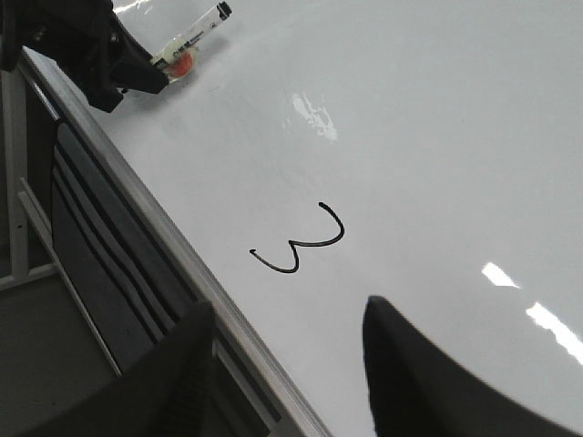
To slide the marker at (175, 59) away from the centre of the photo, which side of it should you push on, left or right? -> right
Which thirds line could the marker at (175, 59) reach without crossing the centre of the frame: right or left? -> left
